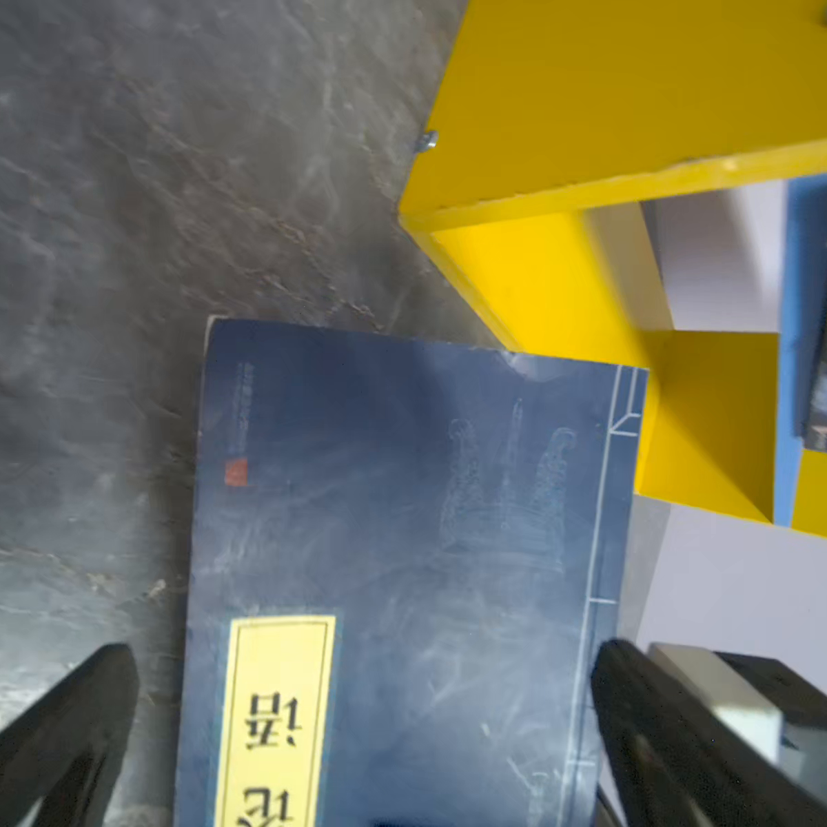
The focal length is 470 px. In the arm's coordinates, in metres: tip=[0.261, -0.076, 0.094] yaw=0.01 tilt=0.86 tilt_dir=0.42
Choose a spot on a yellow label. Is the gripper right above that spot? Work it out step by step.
Yellow label: at (280, 650)
Going straight down, the gripper lands at: (225, 590)
Gap right in the image ≈ 0.013 m
Gap up in the image ≈ -0.019 m
Image right, in the arm's axes = (cos(yaw), sin(yaw)) = (cos(0.01), sin(0.01)) = (1.000, 0.010)
Image up, in the arm's axes = (-sin(yaw), cos(yaw)) = (-0.010, 1.000)
Move = gap right × image right + gap up × image up = 0.013 × (1.000, 0.010) + (-0.019) × (-0.010, 1.000) = (0.013, -0.019) m
Target = tip + move = (0.261, -0.076) + (0.013, -0.019) = (0.274, -0.095) m
Length of the move = √(0.013² + (-0.019)²) = 0.023 m
Lined up (within 0.02 m)? 0.023 ≥ 0.02, so no
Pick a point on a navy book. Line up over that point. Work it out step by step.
Navy book: at (413, 477)
Going straight down, the gripper lands at: (225, 590)
Gap right in the image ≈ 0.044 m
Gap up in the image ≈ 0.026 m
Image right, in the arm's axes = (cos(yaw), sin(yaw)) = (cos(0.01), sin(0.01)) = (1.000, 0.010)
Image up, in the arm's axes = (-sin(yaw), cos(yaw)) = (-0.010, 1.000)
Move = gap right × image right + gap up × image up = 0.044 × (1.000, 0.010) + 0.026 × (-0.010, 1.000) = (0.044, 0.026) m
Target = tip + move = (0.261, -0.076) + (0.044, 0.026) = (0.305, -0.050) m
Length of the move = √(0.044² + 0.026²) = 0.051 m
Lined up before moving (within 0.02 m)? 0.051 ≥ 0.02, so no
